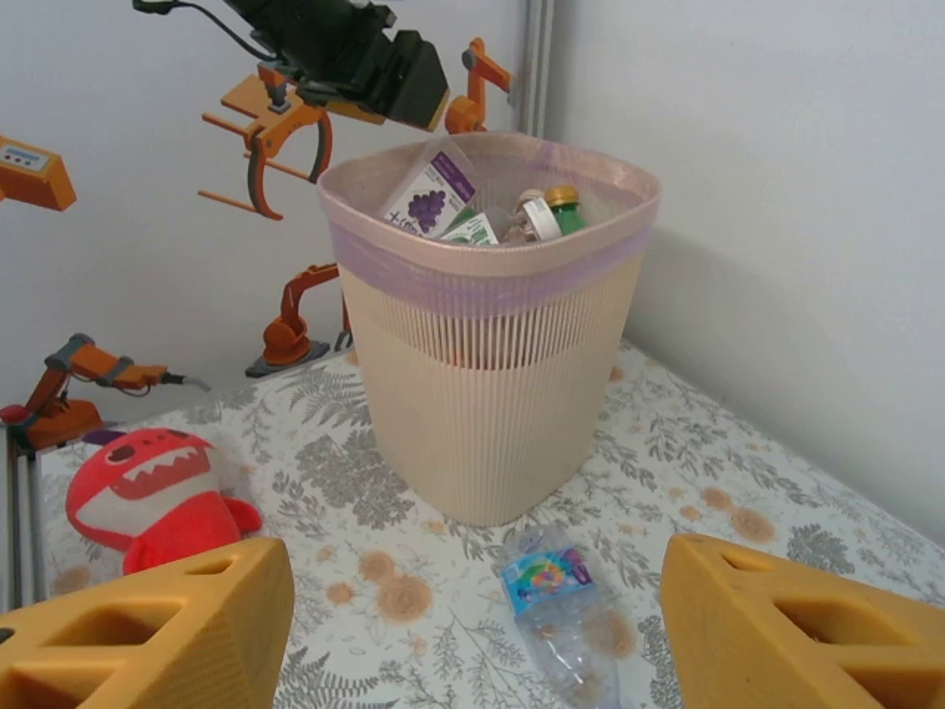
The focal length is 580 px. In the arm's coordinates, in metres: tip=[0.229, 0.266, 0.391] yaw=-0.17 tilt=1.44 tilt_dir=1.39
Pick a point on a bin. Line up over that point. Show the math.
Bin: pixel (488, 399)
Going straight down, the gripper lands: below the image
Gap right in the image ≈ 0.016 m
Gap up in the image ≈ 0.308 m
Image right, in the arm's axes = (cos(yaw), sin(yaw)) = (cos(-0.17), sin(-0.17)) = (0.986, -0.169)
Image up, in the arm's axes = (-sin(yaw), cos(yaw)) = (0.169, 0.986)
Move = gap right × image right + gap up × image up = 0.016 × (0.986, -0.169) + 0.308 × (0.169, 0.986) = (0.068, 0.301) m
Goal = tip + move = (0.229, 0.266) + (0.068, 0.301) = (0.297, 0.567) m
Distance to move = √(0.068² + 0.301²) = 0.309 m
Already lined up (within 0.02 m)? 0.309 ≥ 0.02, so no
